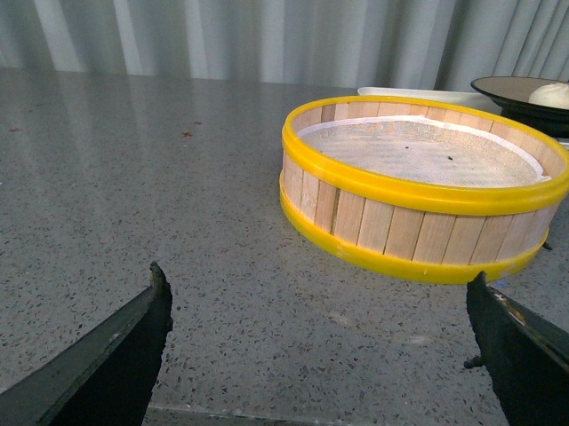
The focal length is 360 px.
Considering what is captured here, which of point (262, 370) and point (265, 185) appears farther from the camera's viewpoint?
point (265, 185)

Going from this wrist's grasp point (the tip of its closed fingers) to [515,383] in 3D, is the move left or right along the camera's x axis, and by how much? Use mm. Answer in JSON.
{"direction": "right", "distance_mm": 44}

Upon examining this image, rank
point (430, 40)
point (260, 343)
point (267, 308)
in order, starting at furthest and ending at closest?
point (430, 40) > point (267, 308) > point (260, 343)

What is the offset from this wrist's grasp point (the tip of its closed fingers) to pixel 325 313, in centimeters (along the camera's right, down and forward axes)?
(1.5, 3.3, 10.0)

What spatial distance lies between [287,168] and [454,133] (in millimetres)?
200

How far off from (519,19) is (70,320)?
0.807m

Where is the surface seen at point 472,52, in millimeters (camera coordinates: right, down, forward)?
(360, -317, 672)

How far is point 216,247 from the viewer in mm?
251

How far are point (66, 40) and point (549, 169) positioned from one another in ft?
2.723

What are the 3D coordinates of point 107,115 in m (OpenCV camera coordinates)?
(-0.254, -0.147, 0.506)

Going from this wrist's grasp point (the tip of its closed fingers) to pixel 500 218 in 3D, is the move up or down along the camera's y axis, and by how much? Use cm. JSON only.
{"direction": "up", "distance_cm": 2.1}

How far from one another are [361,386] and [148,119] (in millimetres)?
463

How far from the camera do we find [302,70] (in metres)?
0.729

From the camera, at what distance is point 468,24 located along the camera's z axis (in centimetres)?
65.6

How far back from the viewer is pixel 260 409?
15.4 centimetres

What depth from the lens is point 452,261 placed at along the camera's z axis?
218mm

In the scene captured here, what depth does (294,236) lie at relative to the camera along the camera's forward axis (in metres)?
0.266

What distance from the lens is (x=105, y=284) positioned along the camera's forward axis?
0.707 ft

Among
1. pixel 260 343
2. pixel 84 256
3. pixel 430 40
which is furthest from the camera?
pixel 430 40

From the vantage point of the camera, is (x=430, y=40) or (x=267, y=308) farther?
(x=430, y=40)

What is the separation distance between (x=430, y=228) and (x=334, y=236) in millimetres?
62

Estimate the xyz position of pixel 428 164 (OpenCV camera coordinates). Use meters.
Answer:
(0.132, -0.049, 0.324)

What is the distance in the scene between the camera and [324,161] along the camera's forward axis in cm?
22.7

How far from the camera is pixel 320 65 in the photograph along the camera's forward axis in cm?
72.5

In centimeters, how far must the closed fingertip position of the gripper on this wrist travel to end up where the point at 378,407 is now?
8.9

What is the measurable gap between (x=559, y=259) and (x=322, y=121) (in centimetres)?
23.0

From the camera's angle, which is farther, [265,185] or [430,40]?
[430,40]
